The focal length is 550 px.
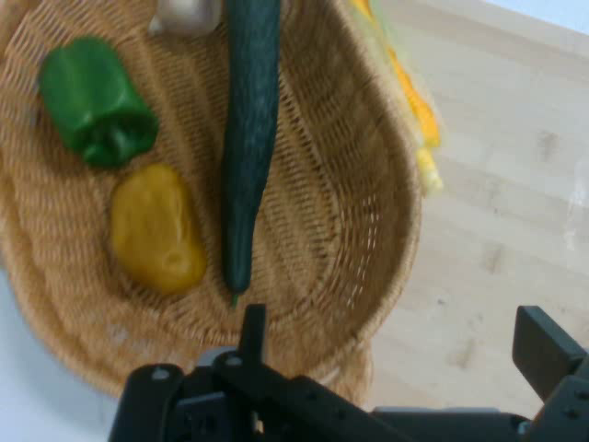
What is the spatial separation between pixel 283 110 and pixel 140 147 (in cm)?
11.3

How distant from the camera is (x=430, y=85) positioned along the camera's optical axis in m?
0.446

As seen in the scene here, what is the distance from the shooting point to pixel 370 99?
38.2 cm

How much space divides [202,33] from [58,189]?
6.45 inches

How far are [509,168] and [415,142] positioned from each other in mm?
92

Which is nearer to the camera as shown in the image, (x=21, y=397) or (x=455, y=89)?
(x=21, y=397)

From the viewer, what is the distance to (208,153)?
43.2 cm

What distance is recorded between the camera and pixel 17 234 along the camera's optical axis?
36.2 cm

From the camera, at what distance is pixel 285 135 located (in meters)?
0.430

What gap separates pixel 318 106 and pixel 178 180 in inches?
4.91

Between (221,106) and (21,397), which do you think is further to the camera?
(221,106)

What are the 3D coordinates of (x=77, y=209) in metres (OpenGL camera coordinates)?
(-0.163, 0.008, -0.419)

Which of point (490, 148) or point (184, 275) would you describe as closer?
point (184, 275)

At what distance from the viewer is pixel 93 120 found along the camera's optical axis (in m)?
0.376

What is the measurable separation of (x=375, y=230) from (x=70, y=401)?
243 mm

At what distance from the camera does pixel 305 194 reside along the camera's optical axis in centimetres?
41.8

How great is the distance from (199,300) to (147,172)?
3.86 inches

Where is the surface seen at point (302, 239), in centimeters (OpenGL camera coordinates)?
(0.5, -1.4, -40.9)

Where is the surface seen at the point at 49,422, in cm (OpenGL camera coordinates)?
(-16.9, -13.9, -38.7)

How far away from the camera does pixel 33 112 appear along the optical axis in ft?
1.419

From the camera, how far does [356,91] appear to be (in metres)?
0.393
